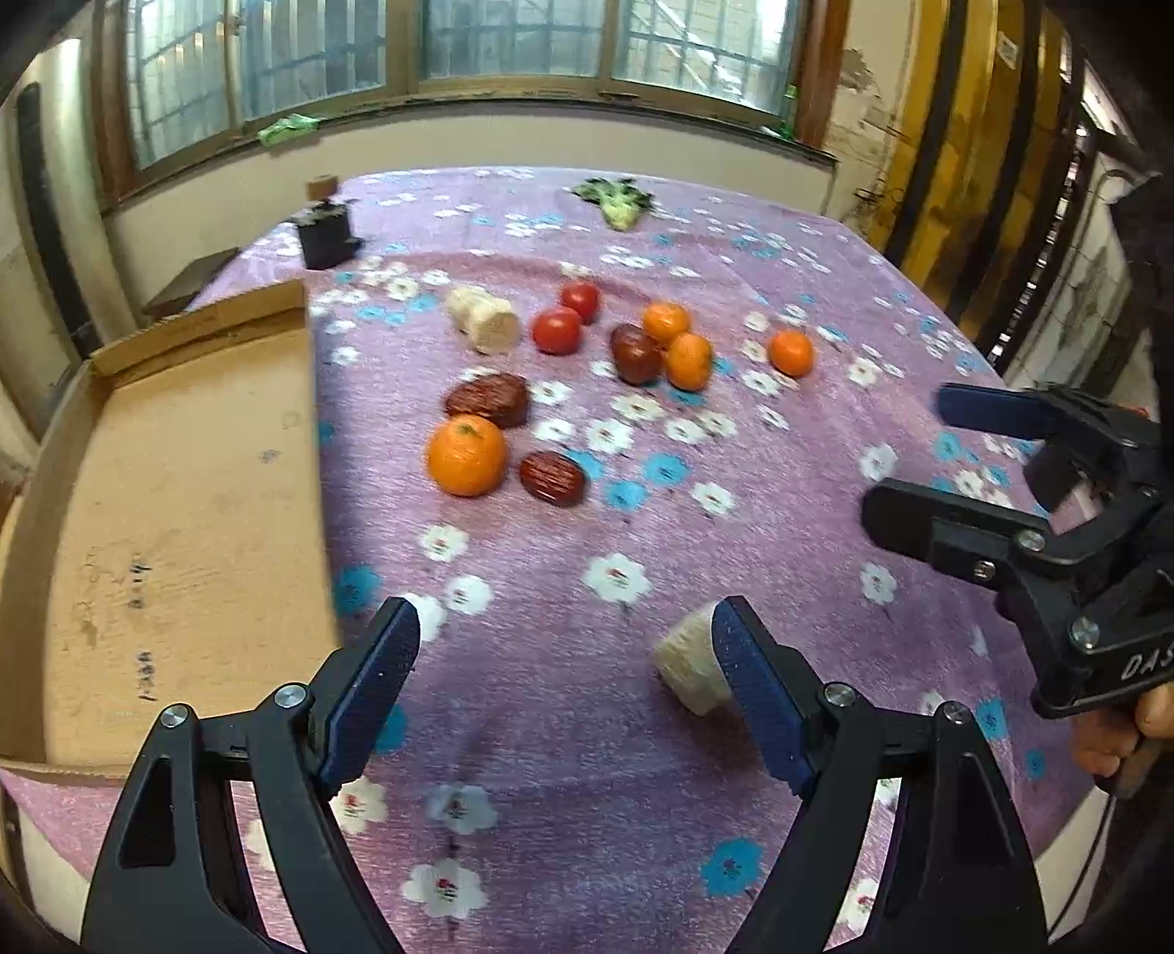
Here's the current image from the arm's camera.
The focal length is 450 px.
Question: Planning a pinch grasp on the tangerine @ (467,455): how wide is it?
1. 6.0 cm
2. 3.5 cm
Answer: 2.

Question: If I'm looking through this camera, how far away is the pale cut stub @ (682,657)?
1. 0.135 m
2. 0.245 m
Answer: 1.

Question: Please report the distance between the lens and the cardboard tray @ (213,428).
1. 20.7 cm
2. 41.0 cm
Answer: 1.

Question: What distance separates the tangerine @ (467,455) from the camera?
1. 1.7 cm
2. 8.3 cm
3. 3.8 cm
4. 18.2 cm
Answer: 4.

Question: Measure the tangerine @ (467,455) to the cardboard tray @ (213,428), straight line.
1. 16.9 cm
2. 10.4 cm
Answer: 1.

